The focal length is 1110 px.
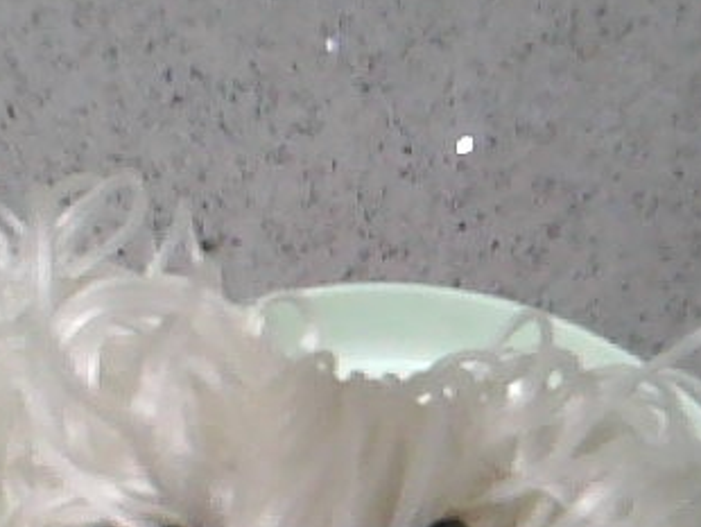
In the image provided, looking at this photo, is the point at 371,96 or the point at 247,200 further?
the point at 371,96

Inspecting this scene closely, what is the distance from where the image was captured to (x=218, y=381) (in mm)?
130

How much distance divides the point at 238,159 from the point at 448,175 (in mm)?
60

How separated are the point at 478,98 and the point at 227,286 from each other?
0.097m

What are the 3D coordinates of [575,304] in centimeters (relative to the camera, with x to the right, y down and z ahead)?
(5.8, 1.1, 29.3)

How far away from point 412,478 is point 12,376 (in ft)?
0.187

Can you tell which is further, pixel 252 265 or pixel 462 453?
pixel 252 265

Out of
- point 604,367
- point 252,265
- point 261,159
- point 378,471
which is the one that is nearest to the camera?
point 378,471

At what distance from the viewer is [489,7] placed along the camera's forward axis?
1.166 ft

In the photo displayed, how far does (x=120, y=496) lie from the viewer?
0.400 feet

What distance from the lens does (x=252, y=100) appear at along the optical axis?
335 millimetres

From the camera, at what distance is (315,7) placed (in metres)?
0.357

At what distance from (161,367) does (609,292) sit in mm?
184

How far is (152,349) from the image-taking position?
13.7 centimetres

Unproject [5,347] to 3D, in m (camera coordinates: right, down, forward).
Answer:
(-0.047, 0.011, 0.147)

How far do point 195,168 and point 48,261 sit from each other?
160mm

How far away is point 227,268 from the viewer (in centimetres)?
30.0

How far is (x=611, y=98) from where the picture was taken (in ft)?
1.095

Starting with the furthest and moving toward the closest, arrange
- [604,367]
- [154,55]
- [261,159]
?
[154,55]
[261,159]
[604,367]

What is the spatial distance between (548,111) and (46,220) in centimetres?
19.2

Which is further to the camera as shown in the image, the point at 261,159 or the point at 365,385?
the point at 261,159

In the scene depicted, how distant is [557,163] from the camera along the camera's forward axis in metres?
0.320

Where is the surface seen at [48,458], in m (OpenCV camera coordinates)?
(-0.036, 0.023, 0.130)
